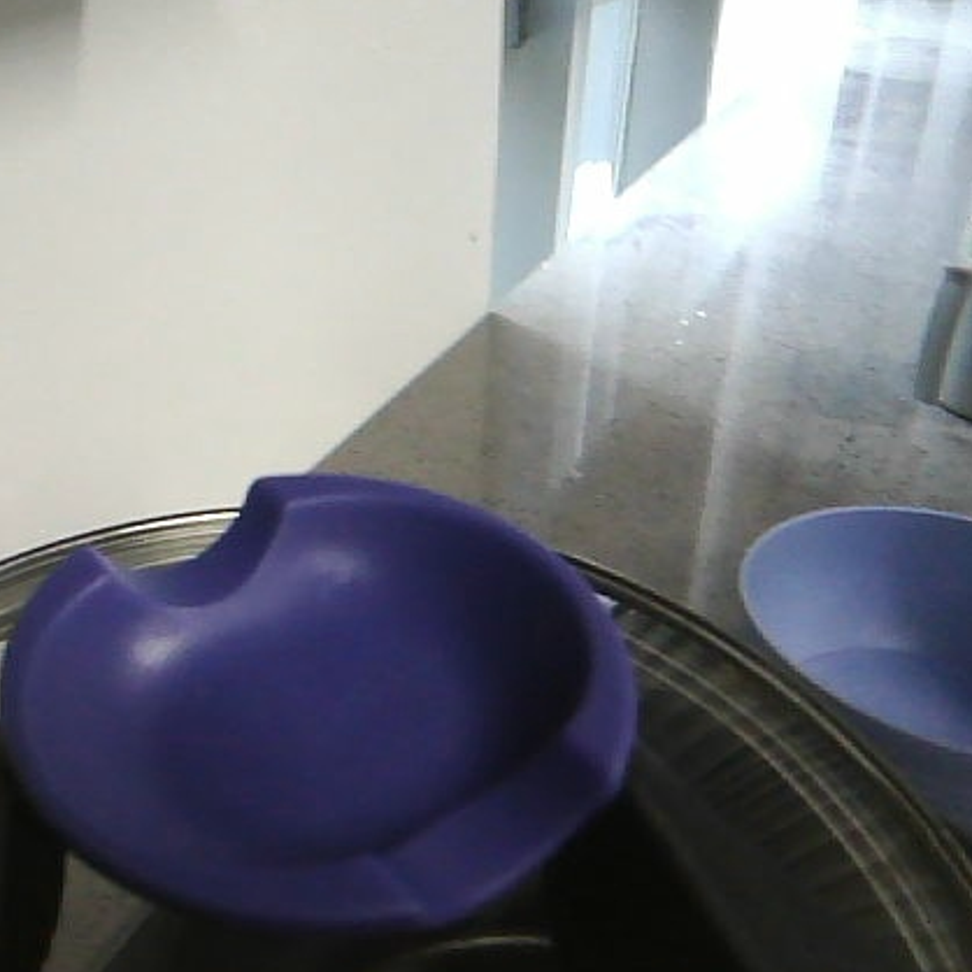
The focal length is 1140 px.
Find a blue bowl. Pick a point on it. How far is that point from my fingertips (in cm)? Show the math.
Where the fingertips would meet: pixel (313, 791), depth ~ 11.6 cm
Blue bowl: pixel (345, 722), depth ~ 11.5 cm
Forward = object depth - fingertip depth = 11.5 - 11.6 = -0.1 cm
Right of the fingertips ~ 0.3 cm
Down from the fingertips ~ -0.7 cm
Total distance = sqrt(forward**2 + right**2 + down**2) = sqrt((-0.1)**2 + 0.3**2 + (-0.7)**2) = 0.8 cm
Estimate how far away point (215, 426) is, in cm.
53.1
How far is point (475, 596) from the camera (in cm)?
12.5
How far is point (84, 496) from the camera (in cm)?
45.8
